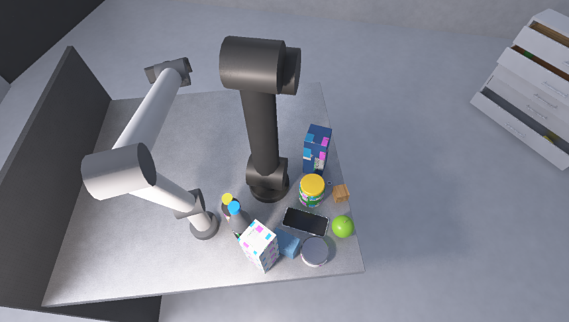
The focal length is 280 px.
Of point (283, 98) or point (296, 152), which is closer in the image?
point (296, 152)

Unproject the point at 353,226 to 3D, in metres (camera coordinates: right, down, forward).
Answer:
(0.208, 0.198, 0.858)

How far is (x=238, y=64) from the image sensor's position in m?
0.550

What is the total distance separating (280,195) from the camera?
94.5 centimetres

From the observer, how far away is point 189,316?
152.6 cm

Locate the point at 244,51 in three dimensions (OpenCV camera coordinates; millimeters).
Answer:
(-77, -210, 547)

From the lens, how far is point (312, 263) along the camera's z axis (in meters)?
0.820

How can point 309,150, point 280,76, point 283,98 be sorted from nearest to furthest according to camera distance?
point 280,76, point 309,150, point 283,98

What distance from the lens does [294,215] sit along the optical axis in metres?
0.929

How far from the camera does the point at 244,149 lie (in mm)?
1092

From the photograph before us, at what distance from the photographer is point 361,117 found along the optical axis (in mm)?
2271

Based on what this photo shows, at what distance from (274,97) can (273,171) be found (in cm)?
27.2

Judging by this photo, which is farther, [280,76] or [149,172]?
[280,76]

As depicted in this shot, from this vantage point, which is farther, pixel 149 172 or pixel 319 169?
pixel 319 169

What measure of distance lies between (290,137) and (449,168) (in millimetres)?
1434

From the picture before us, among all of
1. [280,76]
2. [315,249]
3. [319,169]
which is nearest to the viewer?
[280,76]

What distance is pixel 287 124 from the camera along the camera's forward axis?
115.6 cm

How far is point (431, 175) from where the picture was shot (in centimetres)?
196.0

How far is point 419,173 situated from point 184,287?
1702 mm

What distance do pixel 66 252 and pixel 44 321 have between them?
105.7 cm

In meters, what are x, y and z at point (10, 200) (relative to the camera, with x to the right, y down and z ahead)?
(-0.723, 0.105, 0.748)

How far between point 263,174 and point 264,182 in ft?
0.104

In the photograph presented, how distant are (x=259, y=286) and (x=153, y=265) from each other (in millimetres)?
872
